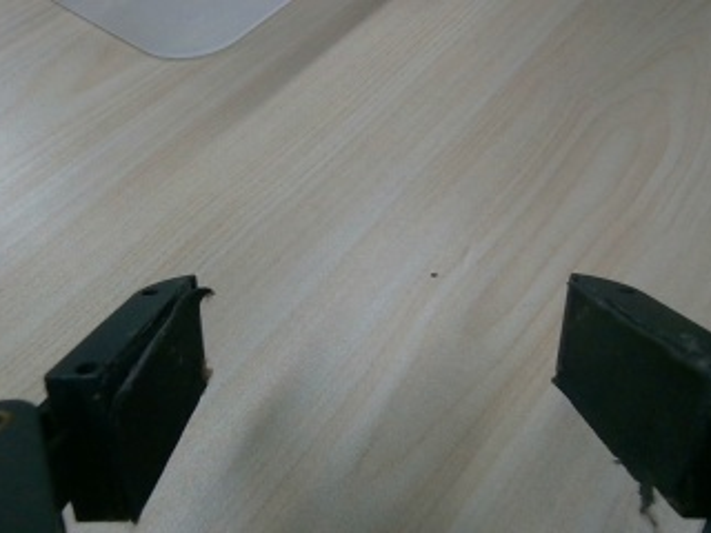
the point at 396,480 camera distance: 11.9 cm
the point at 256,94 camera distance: 18.8 cm
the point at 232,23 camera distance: 21.0 cm
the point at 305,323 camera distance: 14.0 cm
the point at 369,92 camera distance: 18.6 cm
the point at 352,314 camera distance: 14.1 cm
